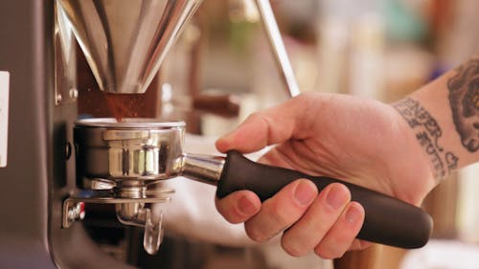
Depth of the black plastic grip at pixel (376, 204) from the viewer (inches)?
25.2 in
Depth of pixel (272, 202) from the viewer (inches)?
25.0 in
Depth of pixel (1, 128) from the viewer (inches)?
21.7 in
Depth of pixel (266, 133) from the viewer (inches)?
27.1 in
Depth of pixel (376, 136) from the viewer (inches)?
29.3 in
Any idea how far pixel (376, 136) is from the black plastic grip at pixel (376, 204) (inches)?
4.4 in
